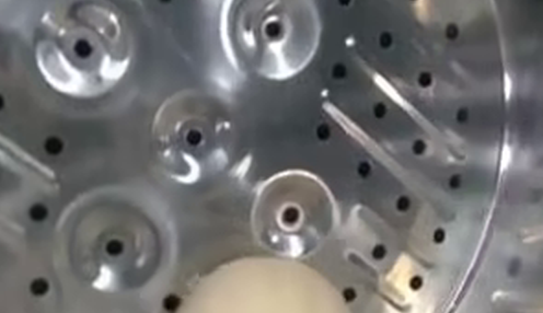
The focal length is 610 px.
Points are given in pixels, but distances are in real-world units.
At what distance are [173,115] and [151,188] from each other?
2.9 centimetres

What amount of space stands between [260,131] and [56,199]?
0.082 metres

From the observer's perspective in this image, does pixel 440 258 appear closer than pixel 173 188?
No

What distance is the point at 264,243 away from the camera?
24.4 cm

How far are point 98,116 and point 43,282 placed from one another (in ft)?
0.215

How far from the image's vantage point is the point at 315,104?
0.817ft

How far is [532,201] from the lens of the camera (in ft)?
0.849

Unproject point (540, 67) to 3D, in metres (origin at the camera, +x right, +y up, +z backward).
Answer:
(0.108, 0.035, -0.259)

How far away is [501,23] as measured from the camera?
267mm

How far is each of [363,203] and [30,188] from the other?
0.438 feet

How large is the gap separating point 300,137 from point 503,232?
0.100 m

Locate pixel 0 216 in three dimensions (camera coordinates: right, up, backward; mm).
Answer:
(-98, -21, -211)

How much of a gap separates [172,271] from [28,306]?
0.055m

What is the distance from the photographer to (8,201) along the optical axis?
0.694 feet

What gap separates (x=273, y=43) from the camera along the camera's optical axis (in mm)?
241

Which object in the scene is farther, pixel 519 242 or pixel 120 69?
pixel 519 242

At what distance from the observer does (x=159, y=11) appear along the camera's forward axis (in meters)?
0.225

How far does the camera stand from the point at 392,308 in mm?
265

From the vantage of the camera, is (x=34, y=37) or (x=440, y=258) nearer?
(x=34, y=37)

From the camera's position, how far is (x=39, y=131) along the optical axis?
0.702ft

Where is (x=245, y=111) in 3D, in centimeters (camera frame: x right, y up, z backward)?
(-1.1, 1.7, -23.9)
